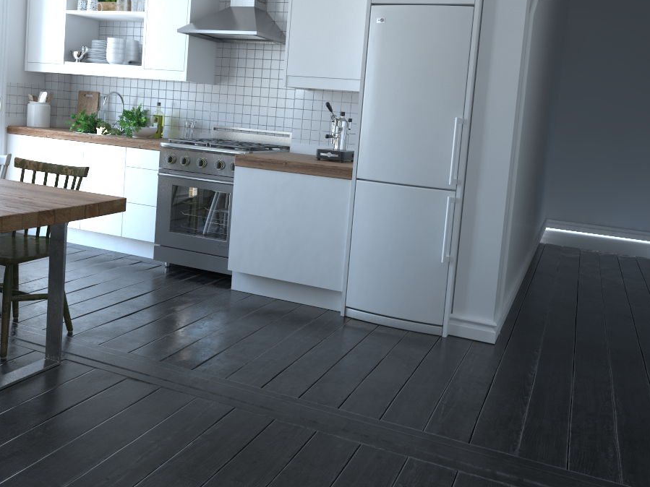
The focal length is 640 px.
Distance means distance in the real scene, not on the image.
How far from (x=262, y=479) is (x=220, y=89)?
3402mm

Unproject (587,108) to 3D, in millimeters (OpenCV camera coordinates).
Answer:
(3166, -1621, 7548)

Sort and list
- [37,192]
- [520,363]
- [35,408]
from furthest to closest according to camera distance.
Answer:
[520,363]
[37,192]
[35,408]

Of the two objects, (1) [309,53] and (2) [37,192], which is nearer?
(2) [37,192]

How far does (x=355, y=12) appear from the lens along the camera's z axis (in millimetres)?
3815

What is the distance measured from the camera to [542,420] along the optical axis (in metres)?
2.70

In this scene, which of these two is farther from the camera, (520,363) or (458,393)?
(520,363)

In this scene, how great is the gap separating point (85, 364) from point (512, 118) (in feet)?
7.91

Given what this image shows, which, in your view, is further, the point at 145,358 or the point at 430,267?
the point at 430,267

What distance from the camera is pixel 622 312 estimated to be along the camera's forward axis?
4.40 m

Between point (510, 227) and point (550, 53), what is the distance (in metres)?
2.51

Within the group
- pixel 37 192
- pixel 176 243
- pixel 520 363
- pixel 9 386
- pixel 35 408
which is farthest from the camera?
pixel 176 243

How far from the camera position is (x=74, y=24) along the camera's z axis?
4938 millimetres

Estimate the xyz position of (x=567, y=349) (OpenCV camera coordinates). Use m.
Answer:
(1.32, 0.57, 3.58)

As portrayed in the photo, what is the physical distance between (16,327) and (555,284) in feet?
12.4

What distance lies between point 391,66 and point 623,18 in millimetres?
5189

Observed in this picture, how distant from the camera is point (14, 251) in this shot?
9.44 ft

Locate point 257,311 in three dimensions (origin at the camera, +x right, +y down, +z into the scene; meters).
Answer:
(-0.39, 0.39, 3.75)

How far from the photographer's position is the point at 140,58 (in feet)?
16.7

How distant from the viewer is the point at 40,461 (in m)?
2.11

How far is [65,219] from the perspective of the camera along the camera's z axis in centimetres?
257

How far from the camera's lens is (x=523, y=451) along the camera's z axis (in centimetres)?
243

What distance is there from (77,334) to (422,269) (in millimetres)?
1817
